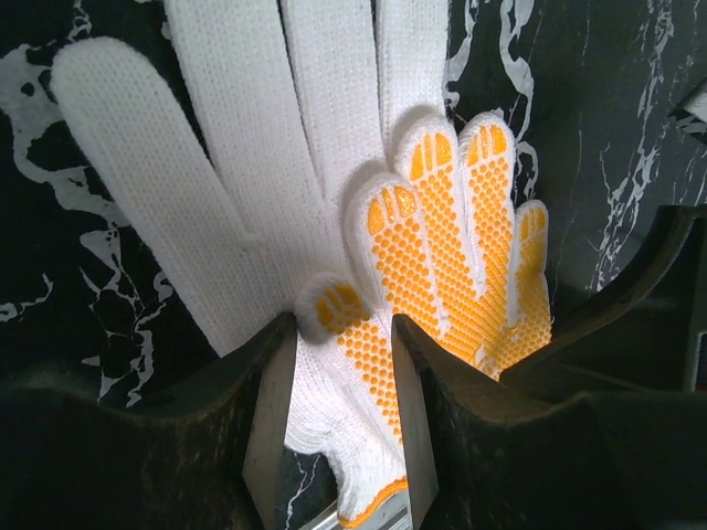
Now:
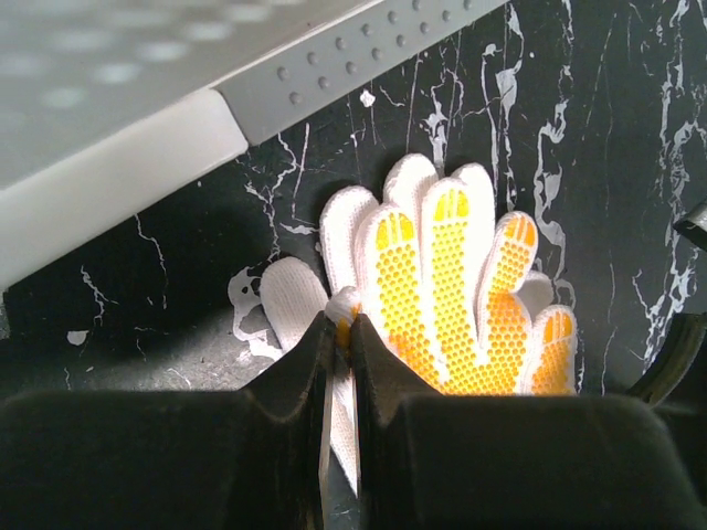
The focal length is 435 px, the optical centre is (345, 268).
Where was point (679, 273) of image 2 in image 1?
[646, 153]
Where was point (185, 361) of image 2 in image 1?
out of view
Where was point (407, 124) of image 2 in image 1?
out of view
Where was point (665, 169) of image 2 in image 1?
[652, 13]
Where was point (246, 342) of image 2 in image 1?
[48, 187]
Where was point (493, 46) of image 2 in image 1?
out of view
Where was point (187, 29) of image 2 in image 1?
out of view
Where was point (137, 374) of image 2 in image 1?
out of view
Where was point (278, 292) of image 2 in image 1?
[89, 95]
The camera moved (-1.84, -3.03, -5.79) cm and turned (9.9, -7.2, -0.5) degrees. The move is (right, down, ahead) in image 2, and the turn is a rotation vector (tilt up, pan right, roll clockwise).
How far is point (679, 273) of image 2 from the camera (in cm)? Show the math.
Match in image 1: (646, 153)
Lens distortion: small
Corrected for the turn = (646, 153) rotated by (-9.9, 7.2, 0.5) degrees = (724, 226)
Shift in y = 226 - 273 = -47 px
Pixels from centre = 226 - 268 = -42 px
Depth = (focal length * move down - pixels from centre * move ahead) / shift = (435 * (-3.03) - (-42) * (-5.79)) / (-47) = (-1318.05 - 243.18) / (-47) = -1561.23 / (-47) = 33.2 cm
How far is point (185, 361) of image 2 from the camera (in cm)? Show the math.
Match in image 1: out of view, so can't triangulate
Depth: about 15.8 cm
